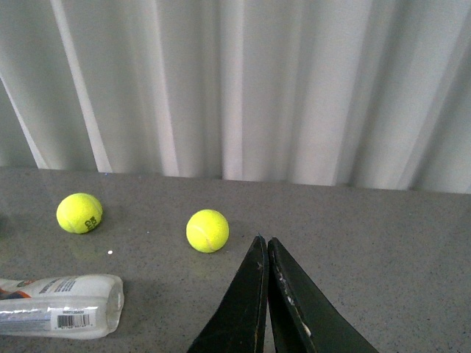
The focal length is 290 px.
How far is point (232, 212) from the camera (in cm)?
57.4
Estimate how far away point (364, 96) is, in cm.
57.2
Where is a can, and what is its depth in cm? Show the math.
Position in the image: (62, 305)
Edge pixels: (62, 277), (62, 337)
Span in the image = 337 − 277 = 60 px
Actual span ≈ 6.7 cm
Depth = focal length × actual span / span in the image = 290 × 6.7 / 60 = 32.4 cm
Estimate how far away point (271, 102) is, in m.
0.581
